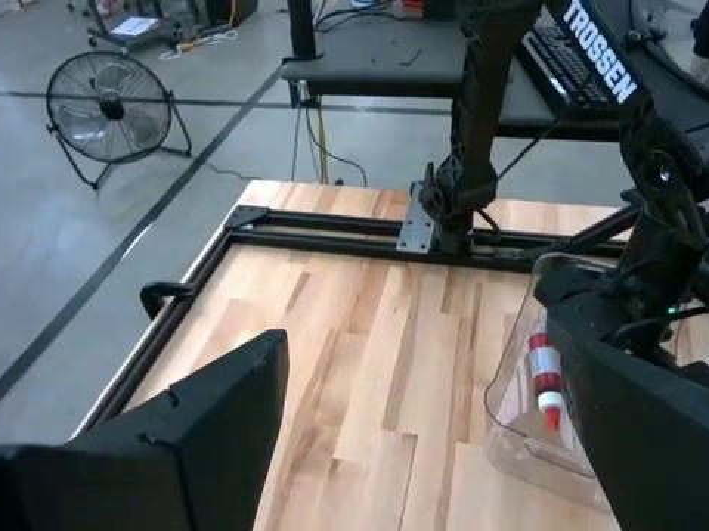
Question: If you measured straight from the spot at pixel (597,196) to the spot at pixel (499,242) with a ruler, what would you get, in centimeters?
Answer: Straight line: 159.6 cm.

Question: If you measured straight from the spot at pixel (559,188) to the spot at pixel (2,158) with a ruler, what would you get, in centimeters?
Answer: Straight line: 309.0 cm.

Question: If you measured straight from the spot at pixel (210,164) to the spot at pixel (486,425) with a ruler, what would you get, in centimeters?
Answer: Straight line: 241.3 cm.

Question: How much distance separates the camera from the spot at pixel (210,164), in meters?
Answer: The depth is 2.643 m.

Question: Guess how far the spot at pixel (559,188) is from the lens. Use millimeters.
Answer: 2132 mm, roughly.

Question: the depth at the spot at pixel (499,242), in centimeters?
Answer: I'd say 73.5 cm.

